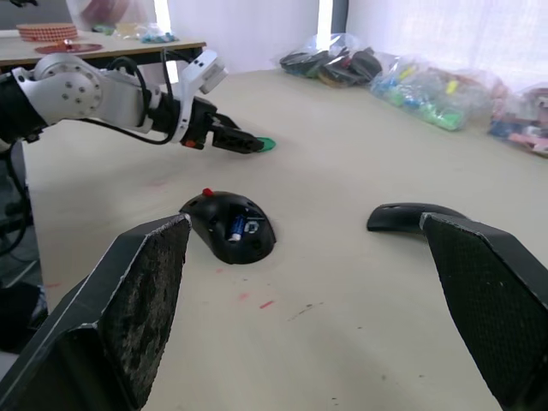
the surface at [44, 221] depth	342 mm
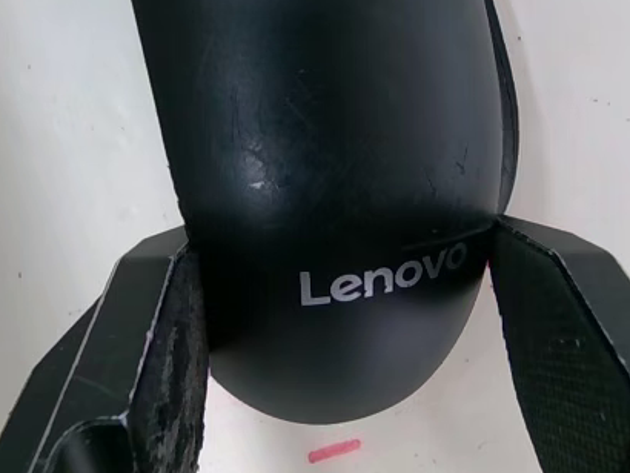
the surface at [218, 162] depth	82 mm
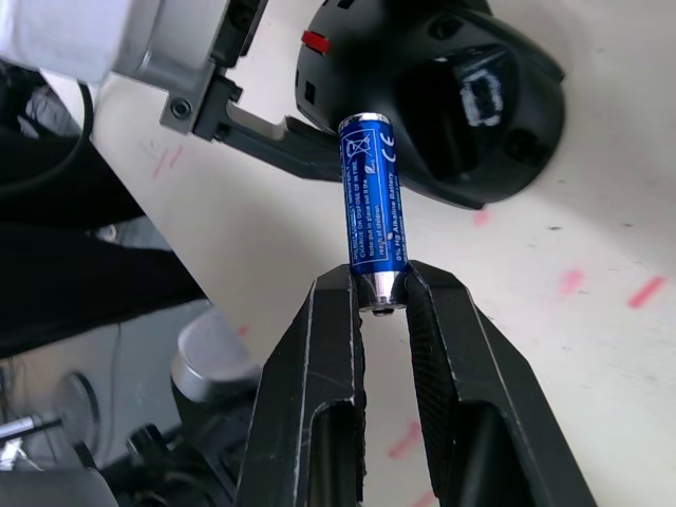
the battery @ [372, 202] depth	99 mm
